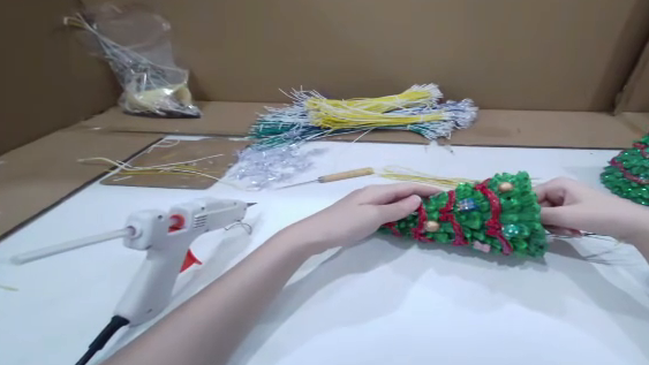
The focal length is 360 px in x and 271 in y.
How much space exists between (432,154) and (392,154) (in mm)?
59

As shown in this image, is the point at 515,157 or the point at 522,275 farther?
the point at 515,157

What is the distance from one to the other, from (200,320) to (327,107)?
16.14 inches

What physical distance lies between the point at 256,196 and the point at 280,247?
0.199 meters

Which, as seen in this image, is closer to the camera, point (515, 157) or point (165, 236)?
point (165, 236)

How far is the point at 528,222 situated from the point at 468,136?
307 mm

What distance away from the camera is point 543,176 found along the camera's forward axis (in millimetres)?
435

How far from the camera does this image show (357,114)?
557 millimetres

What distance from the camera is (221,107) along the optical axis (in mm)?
715

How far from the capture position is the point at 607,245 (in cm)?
31.7

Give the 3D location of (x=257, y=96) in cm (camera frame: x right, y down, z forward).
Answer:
(-12.0, -22.0, 70.6)

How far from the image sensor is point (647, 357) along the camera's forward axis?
0.232 metres

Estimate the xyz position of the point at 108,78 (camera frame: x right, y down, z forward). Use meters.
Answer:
(-0.385, -0.257, 0.733)

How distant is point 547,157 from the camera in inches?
18.62

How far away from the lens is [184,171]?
20.39 inches

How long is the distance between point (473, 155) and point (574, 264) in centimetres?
24.3

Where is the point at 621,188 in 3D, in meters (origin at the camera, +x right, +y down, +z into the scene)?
(0.354, 0.011, 0.373)

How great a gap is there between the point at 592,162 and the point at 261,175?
18.24 inches

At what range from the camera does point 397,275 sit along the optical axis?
328 mm

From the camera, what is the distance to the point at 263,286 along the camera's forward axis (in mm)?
267
